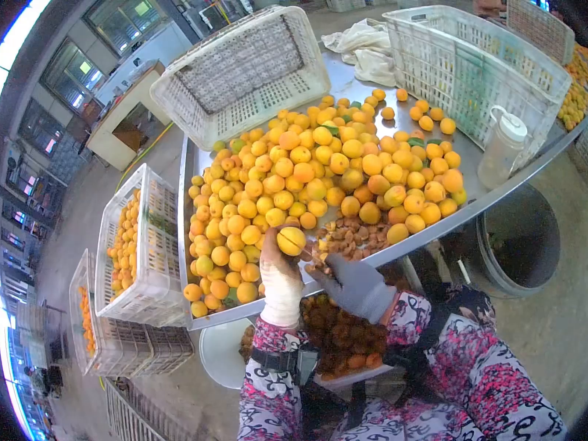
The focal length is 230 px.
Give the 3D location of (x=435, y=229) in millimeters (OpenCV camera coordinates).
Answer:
(260, 16, 355)

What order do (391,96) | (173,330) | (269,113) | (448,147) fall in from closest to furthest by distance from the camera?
(448,147) → (391,96) → (269,113) → (173,330)

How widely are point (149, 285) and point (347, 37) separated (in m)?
1.113

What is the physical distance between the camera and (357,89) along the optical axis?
652 mm

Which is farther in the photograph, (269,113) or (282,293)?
(269,113)

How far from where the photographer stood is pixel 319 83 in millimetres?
685

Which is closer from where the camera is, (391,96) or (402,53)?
(402,53)

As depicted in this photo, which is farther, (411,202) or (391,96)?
(391,96)

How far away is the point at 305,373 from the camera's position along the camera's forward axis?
28.3 centimetres

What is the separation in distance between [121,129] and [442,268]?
2928 mm

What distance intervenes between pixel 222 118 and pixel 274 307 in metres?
0.792

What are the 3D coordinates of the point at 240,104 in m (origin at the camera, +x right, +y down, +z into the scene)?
(-0.224, -0.477, 0.825)

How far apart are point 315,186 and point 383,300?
285mm

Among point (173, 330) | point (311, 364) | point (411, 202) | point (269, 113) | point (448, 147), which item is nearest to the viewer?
point (311, 364)

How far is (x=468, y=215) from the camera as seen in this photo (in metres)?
0.345

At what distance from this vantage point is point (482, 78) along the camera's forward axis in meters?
0.280

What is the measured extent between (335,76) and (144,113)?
2.573m

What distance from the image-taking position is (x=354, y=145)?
0.453 m

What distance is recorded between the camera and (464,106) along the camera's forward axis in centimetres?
39.9

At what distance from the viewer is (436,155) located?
17.15 inches

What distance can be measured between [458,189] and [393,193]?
0.150 m

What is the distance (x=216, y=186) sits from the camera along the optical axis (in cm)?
57.7

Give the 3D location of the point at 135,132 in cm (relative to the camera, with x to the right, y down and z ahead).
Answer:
(-175.8, -97.1, 189.9)
